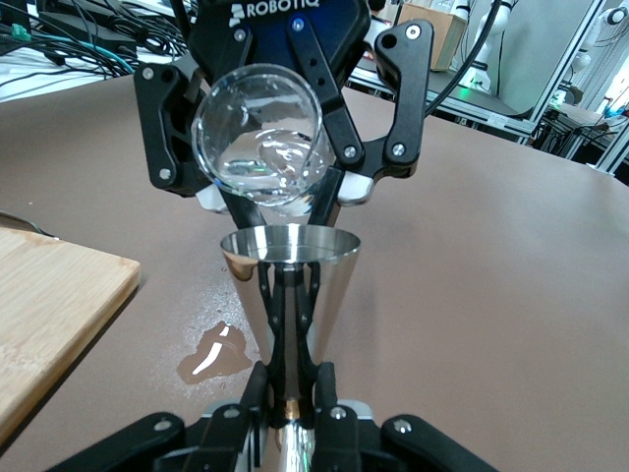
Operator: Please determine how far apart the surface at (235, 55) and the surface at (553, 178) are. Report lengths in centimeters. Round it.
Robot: 94 cm.
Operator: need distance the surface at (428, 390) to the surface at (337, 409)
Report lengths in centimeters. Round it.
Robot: 17 cm.
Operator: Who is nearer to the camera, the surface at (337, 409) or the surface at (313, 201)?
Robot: The surface at (337, 409).
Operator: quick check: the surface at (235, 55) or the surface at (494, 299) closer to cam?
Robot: The surface at (235, 55).
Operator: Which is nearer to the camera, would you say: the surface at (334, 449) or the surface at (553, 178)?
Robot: The surface at (334, 449).
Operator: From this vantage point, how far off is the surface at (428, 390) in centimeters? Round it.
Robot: 26 cm.
